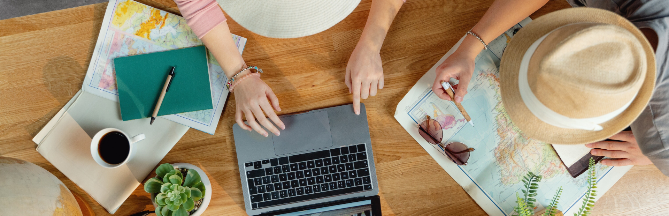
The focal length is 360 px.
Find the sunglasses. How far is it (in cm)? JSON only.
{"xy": [448, 149], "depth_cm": 87.0}
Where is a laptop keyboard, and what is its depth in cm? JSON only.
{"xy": [308, 176], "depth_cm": 86.9}
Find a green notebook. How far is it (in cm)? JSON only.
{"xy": [154, 76], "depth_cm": 87.7}
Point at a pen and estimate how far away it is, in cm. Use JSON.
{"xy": [162, 95], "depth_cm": 86.2}
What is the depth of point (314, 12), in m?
0.545
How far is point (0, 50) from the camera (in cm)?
88.1
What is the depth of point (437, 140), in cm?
86.8
